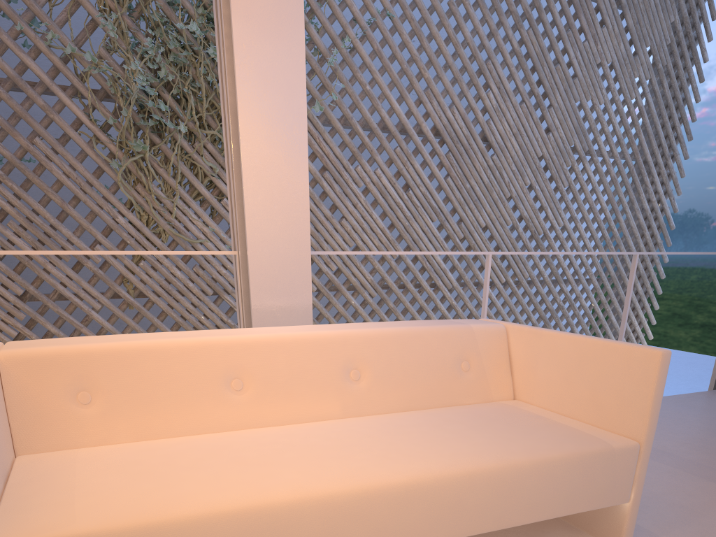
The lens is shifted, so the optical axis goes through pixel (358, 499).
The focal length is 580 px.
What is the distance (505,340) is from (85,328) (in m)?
2.09

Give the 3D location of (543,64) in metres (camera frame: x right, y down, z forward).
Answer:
(1.04, -2.45, 3.23)

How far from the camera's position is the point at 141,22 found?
3382 mm

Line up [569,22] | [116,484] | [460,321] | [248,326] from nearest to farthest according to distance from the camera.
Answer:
[116,484]
[460,321]
[248,326]
[569,22]

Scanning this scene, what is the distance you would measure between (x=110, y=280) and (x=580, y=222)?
3019 mm

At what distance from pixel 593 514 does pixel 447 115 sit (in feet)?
9.45

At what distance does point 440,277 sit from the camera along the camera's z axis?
3391mm

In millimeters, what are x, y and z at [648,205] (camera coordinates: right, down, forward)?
(2030, -2053, 4019)

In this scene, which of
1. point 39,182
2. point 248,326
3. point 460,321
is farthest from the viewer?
point 39,182

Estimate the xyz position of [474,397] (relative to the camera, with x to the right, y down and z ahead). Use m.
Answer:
(0.24, -0.21, 1.17)

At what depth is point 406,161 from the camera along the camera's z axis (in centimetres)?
303

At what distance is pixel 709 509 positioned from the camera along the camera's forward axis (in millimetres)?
1185

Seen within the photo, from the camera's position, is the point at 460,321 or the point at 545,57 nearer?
the point at 460,321

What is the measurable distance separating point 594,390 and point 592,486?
20 centimetres

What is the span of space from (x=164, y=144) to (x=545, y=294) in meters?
2.49

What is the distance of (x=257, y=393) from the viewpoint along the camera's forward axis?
100cm

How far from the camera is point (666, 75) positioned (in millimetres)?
3813

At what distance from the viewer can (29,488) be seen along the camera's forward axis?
0.74 m

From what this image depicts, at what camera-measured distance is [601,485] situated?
93 cm

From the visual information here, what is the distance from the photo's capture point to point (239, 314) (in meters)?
1.46

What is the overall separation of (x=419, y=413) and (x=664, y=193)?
4.29m

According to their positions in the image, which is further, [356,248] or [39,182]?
[356,248]
